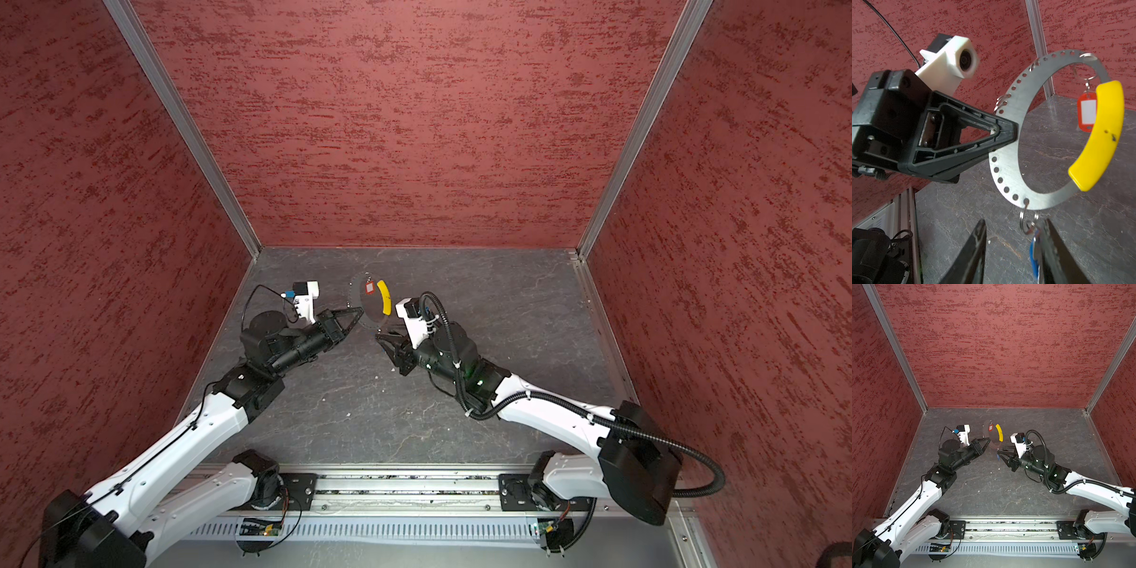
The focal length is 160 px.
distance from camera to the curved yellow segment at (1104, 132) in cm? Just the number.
10

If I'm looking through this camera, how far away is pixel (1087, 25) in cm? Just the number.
47

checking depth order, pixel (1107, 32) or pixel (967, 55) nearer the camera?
pixel (967, 55)

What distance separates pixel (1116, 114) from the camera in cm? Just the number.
10

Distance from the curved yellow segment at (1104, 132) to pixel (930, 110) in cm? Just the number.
13

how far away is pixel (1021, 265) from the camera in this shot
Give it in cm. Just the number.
30

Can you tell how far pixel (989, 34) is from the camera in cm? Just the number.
58

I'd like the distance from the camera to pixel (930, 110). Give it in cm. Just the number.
14

